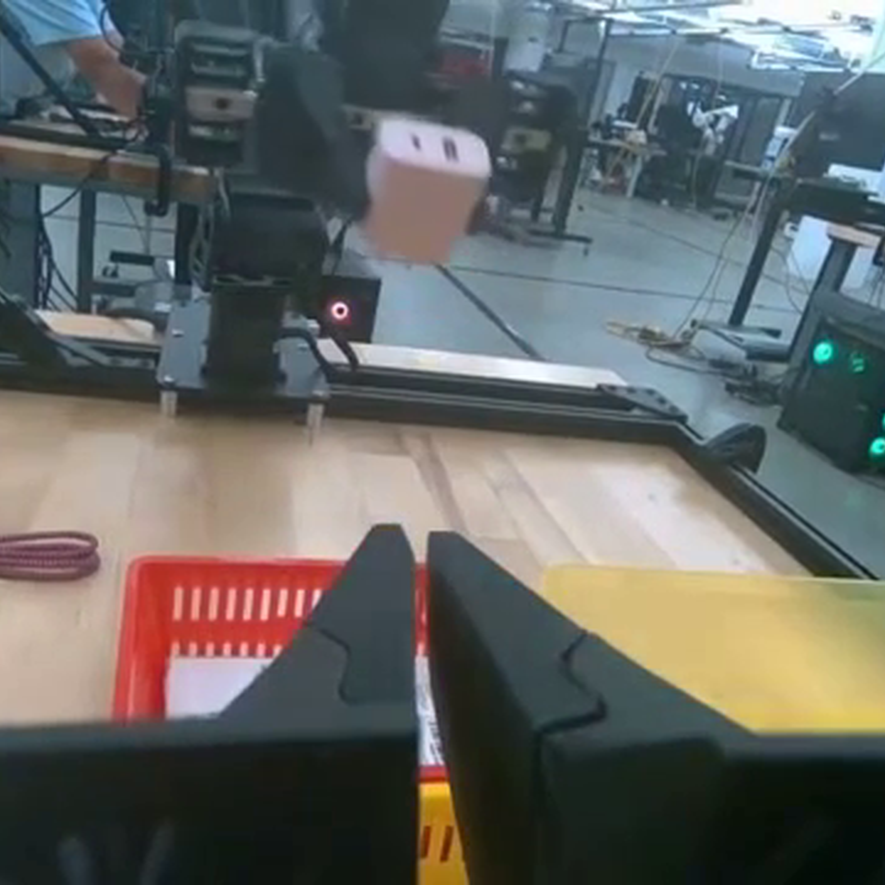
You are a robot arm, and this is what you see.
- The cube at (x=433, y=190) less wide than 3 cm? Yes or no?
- No.
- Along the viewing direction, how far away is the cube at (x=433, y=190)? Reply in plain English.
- Measured from the camera, the cube at (x=433, y=190) is 304 mm away.
